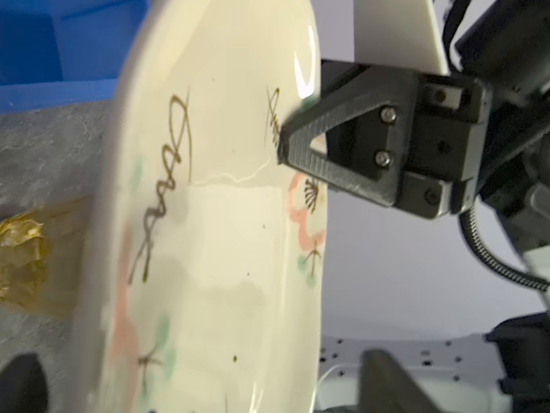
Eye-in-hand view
Input: Please tell me the depth of the spot at <219, 206> as seen from the camera. Roughly is fine. Say it as you would aloud.
Output: One hundred forty-seven millimetres
Input: Please tell me the depth of the spot at <382, 393> as seen from the camera. Roughly is fine. Say it as you would aloud.
Output: Ninety-four millimetres
Input: Please tell me the depth of the spot at <253, 315> as seen from the camera. Roughly is fine. Say it as you would aloud.
Output: One hundred eighty-eight millimetres
Input: Please tell me the depth of the spot at <392, 77> as seen from the camera. Roughly is fine. Say it as you would aloud.
Output: Two hundred twenty-five millimetres
